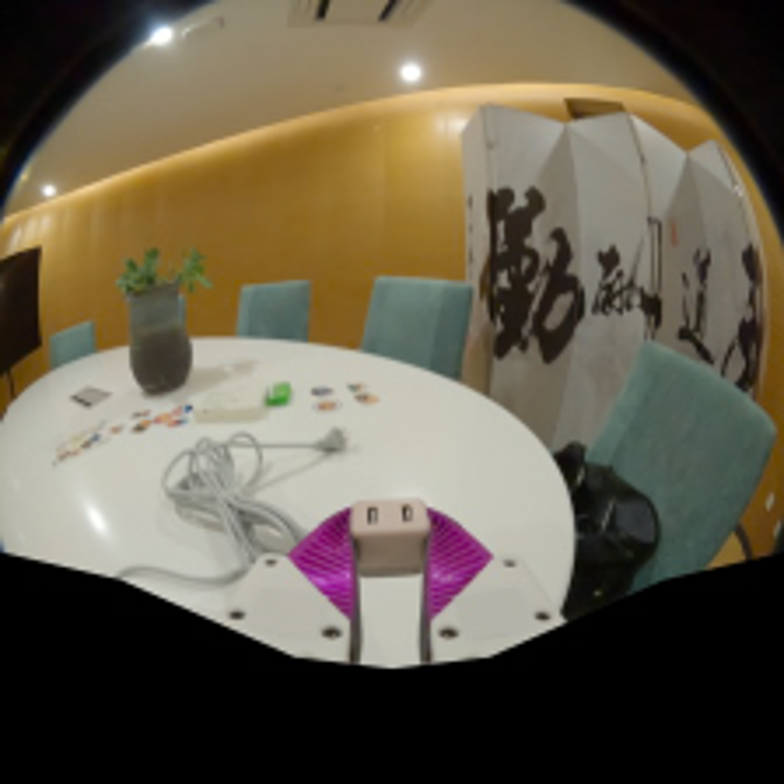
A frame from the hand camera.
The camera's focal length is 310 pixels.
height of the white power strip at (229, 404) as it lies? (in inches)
About 1.2 inches.
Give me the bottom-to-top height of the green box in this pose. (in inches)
About 0.8 inches.
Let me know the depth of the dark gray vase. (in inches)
About 23.3 inches.
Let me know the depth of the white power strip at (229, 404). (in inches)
About 21.5 inches.
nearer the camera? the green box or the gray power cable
The gray power cable.
